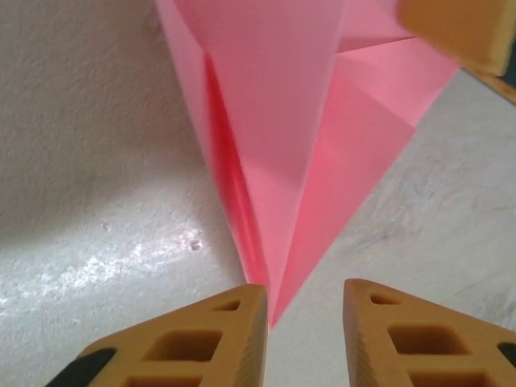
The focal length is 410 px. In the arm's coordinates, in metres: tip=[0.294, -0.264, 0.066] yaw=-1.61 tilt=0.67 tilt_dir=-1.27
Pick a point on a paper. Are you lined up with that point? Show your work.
Paper: pixel (308, 87)
Where the gripper would land if it went straight down: (210, 224)
Offset right in the image ≈ 0.027 m
Offset up in the image ≈ 0.043 m
Image right, in the arm's axes = (cos(yaw), sin(yaw)) = (cos(-1.61), sin(-1.61)) = (-0.039, -0.999)
Image up, in the arm's axes = (-sin(yaw), cos(yaw)) = (0.999, -0.039)
Move = offset right * image right + offset up * image up = 0.027 * (-0.039, -0.999) + 0.043 * (0.999, -0.039) = (0.042, -0.029) m
New position = tip + move = (0.294, -0.264) + (0.042, -0.029) = (0.336, -0.293) m
Distance to move = sqrt(0.042^2 + (-0.029)^2) = 0.051 m
Lined up (within 0.02 m)? 0.051 >= 0.02, so no
